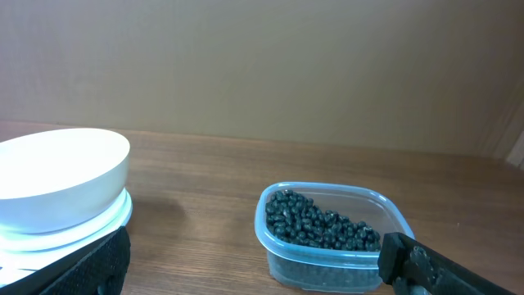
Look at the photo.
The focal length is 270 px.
Does the TCP fall short of the white bowl located at (64,165) after 10 centimetres along its heading? Write 1 for yes and 0 for no.
Answer:
1
Align with the white bowl located at (64,165): left or right?
Answer:
left
